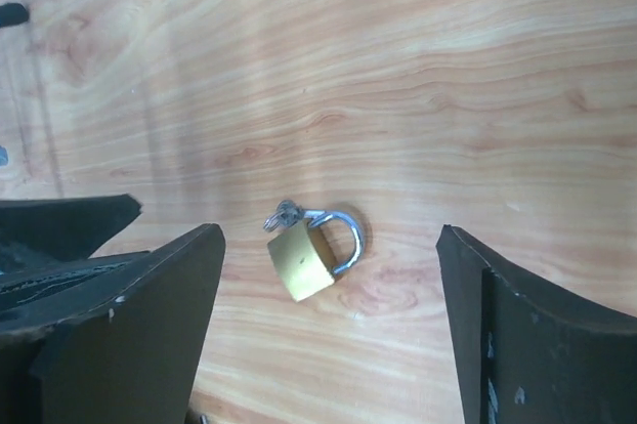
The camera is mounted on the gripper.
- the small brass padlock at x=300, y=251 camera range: 9.0 inches
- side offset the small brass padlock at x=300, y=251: 0.6 inches to the left
